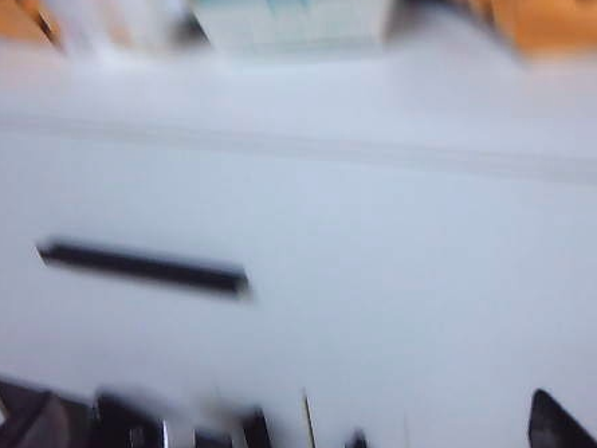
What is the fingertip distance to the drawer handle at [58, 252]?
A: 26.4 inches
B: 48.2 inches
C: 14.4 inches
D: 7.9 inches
C: 14.4 inches
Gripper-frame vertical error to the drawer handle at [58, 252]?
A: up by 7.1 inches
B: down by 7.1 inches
B: down by 7.1 inches
